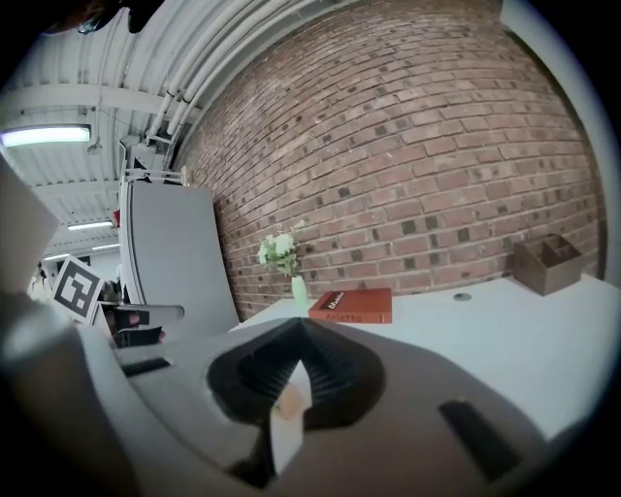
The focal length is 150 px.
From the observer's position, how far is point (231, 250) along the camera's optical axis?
0.904 meters

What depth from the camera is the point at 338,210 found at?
526 mm

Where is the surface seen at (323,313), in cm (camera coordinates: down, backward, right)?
(19.7, -42.1, 5.7)

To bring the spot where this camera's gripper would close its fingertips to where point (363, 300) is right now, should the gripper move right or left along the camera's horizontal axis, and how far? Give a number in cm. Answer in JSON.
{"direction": "right", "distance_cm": 19.0}

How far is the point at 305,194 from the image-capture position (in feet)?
1.918

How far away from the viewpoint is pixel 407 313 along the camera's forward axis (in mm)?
341

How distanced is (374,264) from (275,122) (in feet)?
2.650

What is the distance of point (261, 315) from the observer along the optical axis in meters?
0.553

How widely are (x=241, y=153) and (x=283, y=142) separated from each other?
0.329 metres

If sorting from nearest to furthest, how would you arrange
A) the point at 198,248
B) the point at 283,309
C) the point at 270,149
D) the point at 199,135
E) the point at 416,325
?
the point at 416,325 < the point at 283,309 < the point at 270,149 < the point at 198,248 < the point at 199,135

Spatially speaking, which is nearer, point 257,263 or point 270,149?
point 270,149

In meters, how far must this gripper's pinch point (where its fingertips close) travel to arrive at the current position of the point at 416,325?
0.352

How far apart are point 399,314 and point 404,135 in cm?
56.9

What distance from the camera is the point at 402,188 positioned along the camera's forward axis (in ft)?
1.330

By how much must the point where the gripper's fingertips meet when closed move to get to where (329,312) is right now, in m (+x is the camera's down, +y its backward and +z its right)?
(0.137, -0.305, 0.080)

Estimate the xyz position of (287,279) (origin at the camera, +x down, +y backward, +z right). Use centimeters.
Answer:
(14.8, -68.9, -8.2)

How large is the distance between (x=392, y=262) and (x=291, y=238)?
0.374 m

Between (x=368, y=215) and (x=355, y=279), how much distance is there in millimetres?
238

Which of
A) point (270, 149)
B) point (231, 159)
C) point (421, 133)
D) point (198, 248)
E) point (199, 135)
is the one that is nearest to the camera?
point (421, 133)

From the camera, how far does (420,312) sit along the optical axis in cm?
31.9

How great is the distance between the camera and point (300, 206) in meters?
0.604

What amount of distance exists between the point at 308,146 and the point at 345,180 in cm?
23.2

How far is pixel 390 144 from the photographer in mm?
394

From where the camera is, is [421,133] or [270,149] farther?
[270,149]

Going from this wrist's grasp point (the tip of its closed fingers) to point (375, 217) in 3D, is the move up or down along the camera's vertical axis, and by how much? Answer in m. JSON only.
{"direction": "up", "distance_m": 0.156}

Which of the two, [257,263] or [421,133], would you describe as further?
[257,263]

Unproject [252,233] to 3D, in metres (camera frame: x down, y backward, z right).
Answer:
(-0.080, -0.774, -0.285)
